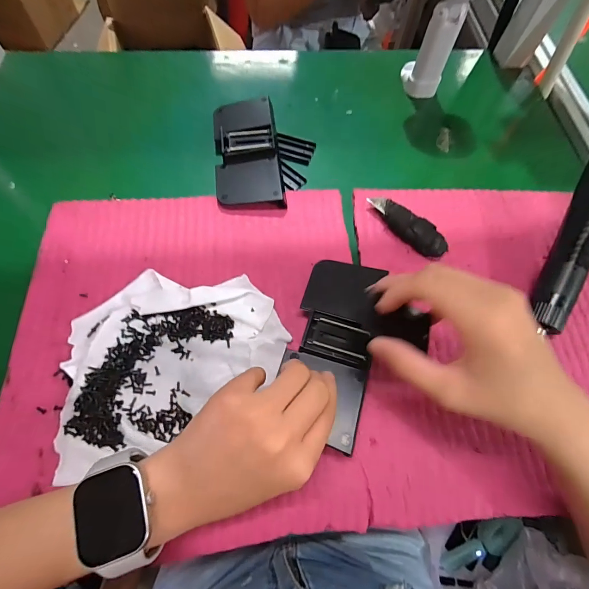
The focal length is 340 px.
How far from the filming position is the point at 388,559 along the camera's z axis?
0.416 metres

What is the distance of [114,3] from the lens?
86.5 cm

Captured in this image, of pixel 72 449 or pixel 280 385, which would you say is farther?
pixel 72 449

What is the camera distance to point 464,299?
0.618ft

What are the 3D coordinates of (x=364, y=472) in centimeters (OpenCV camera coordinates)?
(5.6, 14.2, 26.9)

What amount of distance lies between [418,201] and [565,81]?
0.352 metres

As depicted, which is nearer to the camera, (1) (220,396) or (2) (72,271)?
(1) (220,396)

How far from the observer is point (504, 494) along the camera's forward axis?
26.8 centimetres

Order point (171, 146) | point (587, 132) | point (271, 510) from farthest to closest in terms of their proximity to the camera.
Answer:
point (171, 146)
point (587, 132)
point (271, 510)

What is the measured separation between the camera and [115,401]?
10.97 inches

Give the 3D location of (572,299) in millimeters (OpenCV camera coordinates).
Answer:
(254, 4, 308)

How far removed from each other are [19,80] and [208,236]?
389 mm

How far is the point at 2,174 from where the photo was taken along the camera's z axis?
0.478 m

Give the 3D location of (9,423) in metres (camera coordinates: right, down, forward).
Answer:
(-0.230, 0.104, 0.272)

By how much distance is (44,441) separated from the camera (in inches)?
10.53

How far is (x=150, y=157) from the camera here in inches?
24.12

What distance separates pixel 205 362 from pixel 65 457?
124 millimetres

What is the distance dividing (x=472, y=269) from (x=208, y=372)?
0.281 metres

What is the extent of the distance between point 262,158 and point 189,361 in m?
0.235

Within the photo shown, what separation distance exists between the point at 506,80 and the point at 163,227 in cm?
55.9

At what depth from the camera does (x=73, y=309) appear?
12.17 inches

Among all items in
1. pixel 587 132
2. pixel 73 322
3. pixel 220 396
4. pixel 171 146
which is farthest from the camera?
pixel 171 146
